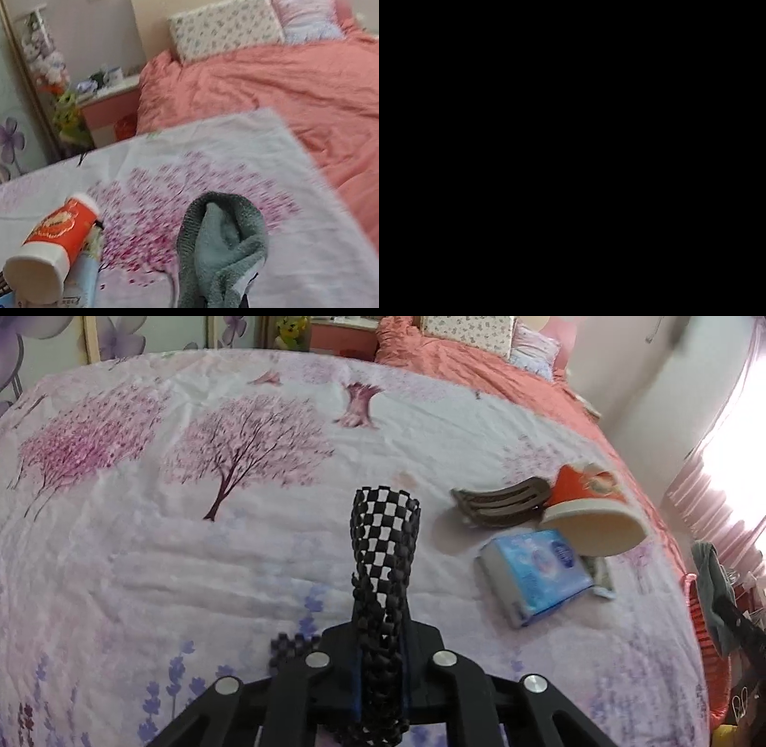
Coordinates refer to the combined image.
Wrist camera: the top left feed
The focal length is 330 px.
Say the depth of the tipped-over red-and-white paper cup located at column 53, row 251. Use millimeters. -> 197 mm
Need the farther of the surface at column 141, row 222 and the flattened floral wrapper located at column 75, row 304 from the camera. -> the surface at column 141, row 222
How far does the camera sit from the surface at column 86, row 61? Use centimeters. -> 219.6 cm
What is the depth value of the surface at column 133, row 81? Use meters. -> 2.019 m
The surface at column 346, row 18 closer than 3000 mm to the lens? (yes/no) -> yes
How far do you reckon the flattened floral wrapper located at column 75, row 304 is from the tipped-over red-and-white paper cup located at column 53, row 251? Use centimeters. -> 4.4 cm
